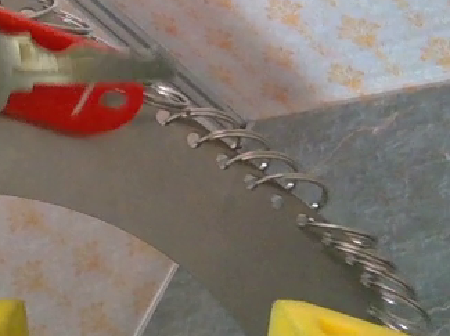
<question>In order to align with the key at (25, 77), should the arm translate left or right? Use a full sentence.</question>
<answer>To bring the tool in line with the key at (25, 77), nudge it left.</answer>
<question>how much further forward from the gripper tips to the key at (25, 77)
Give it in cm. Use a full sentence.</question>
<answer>The fingertips would draw level with the key at (25, 77) after a forward move of 4 cm.</answer>
